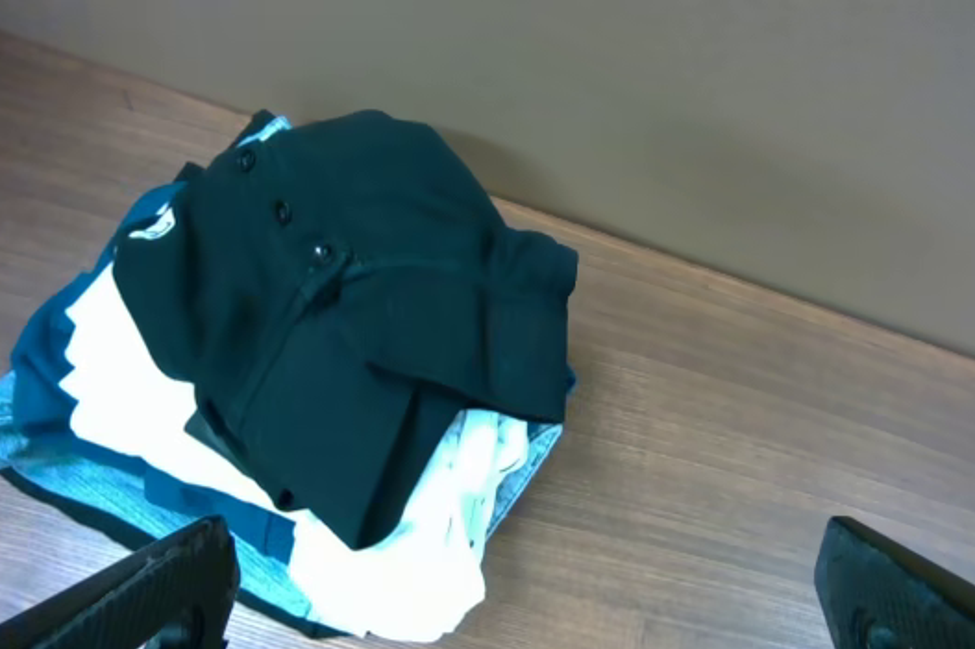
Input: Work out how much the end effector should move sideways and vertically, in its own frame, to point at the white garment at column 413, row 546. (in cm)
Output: Go 5.4cm to the left and 13.8cm down.
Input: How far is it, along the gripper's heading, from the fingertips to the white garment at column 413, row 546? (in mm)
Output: Still 135mm.
